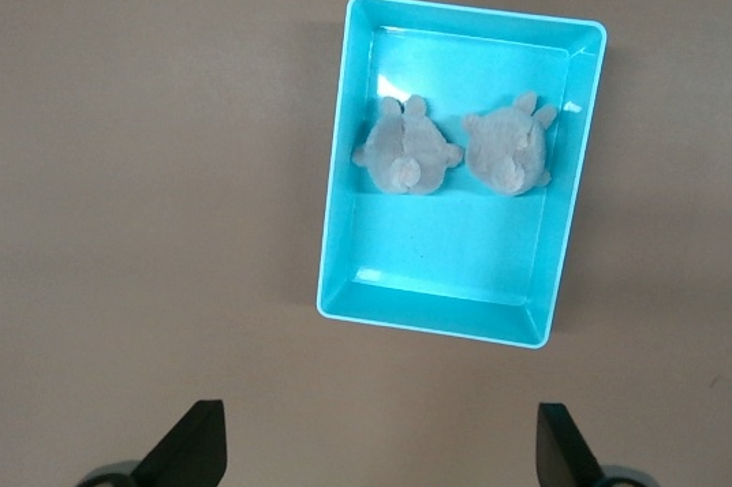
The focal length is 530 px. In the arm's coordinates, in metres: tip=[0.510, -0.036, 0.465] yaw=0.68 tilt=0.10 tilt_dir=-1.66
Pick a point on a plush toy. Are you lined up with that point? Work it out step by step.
Plush toy: pixel (404, 153)
Where the gripper would land: (432, 223)
Error right in the picture: about -0.025 m
Error up in the picture: about 0.083 m
Picture right, in the arm's axes = (cos(yaw), sin(yaw)) = (cos(0.68), sin(0.68)) = (0.778, 0.629)
Picture up, in the arm's axes = (-sin(yaw), cos(yaw)) = (-0.629, 0.778)
Move = error right * picture right + error up * picture up = -0.025 * (0.778, 0.629) + 0.083 * (-0.629, 0.778) = (-0.072, 0.049) m
Goal = tip + move = (0.510, -0.036) + (-0.072, 0.049) = (0.438, 0.013) m
Length of the move = sqrt((-0.072)^2 + 0.049^2) = 0.087 m
Lined up (within 0.02 m)? 0.087 >= 0.02, so no
